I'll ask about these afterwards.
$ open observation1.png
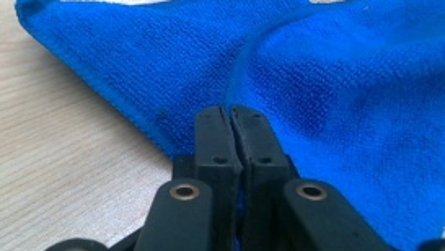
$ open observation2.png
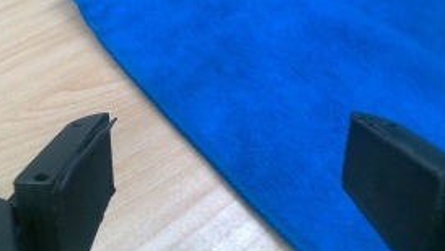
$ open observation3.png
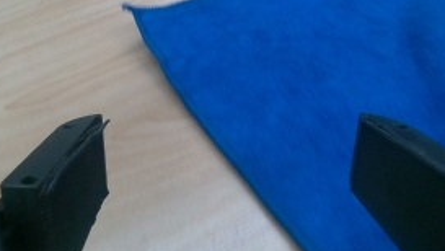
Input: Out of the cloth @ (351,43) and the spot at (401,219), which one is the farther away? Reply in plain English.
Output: Between the cloth @ (351,43) and the spot at (401,219), the more distant from the lens is the cloth @ (351,43).
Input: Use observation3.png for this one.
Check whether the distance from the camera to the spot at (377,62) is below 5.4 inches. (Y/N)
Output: N
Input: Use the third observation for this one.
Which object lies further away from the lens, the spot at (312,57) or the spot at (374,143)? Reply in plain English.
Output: From the camera's viewpoint, the farther of the spot at (312,57) and the spot at (374,143) is the spot at (312,57).
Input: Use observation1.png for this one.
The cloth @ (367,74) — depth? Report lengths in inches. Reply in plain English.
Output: The cloth @ (367,74) is at a depth of 5.3 inches.
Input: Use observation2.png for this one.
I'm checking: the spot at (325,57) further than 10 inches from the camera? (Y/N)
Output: N
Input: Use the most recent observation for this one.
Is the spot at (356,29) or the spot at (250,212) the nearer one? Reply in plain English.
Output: Of the spot at (250,212) and the spot at (356,29), the one nearer the lens is the spot at (250,212).
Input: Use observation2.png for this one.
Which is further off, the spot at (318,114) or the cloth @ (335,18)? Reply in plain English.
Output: As for the spot at (318,114) and the cloth @ (335,18), the farther away is the cloth @ (335,18).
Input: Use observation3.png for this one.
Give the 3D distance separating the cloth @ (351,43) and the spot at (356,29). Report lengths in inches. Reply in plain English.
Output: The distance separating the cloth @ (351,43) and the spot at (356,29) is roughly 0.6 inches.
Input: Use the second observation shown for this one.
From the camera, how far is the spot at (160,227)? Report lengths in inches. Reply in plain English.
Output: The z-distance from the camera to the spot at (160,227) is 6.3 inches.
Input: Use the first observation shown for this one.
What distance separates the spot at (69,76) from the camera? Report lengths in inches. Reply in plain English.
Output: In camera coordinates, the spot at (69,76) has a depth of 5.9 inches.
